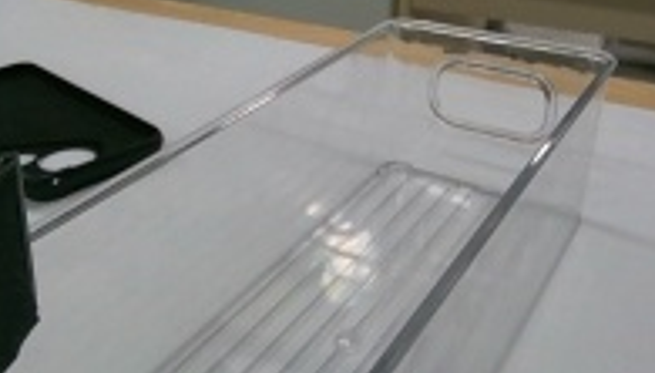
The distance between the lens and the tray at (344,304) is 26.4cm.
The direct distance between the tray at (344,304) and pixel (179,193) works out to 7.6cm.
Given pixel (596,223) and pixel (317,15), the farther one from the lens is pixel (317,15).
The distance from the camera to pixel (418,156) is 34.8cm.
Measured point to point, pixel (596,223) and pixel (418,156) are 8.3cm apart.
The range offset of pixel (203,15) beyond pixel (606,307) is 38.0cm.
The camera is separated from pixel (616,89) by 48.8cm.
